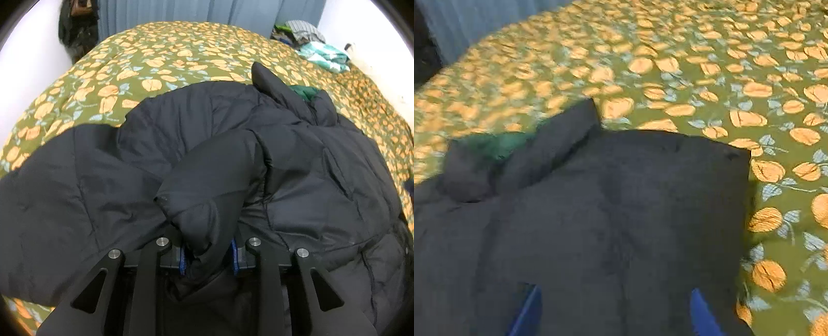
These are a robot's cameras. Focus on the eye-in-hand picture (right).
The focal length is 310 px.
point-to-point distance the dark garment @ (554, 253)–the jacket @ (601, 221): 4.3cm
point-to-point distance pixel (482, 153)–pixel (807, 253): 36.1cm
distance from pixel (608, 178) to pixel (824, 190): 20.4cm
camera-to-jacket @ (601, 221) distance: 22.8cm
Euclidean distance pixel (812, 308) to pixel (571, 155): 25.6cm
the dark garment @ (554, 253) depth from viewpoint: 21.7cm
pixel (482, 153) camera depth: 34.9cm
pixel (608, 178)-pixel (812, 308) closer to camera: pixel (812, 308)
